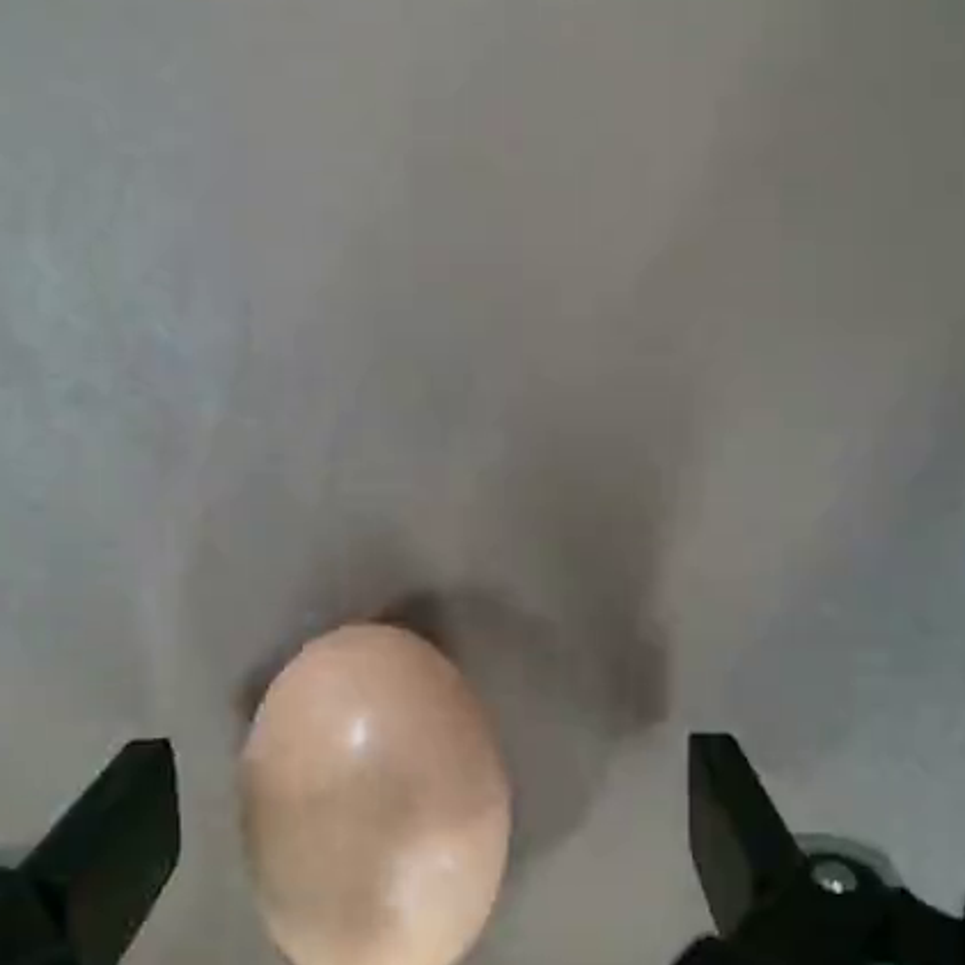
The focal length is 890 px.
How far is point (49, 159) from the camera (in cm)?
14.4
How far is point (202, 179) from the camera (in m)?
0.143
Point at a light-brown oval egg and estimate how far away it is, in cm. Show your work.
Location: (377, 796)
Edges: (241, 801), (510, 801)
Span in the image = 510 - 241 = 269 px
Physical span: about 4.0 cm
Depth = focal length * physical span / span in the image = 890 * 4.0 / 269 = 13.2 cm
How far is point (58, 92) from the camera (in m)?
0.142
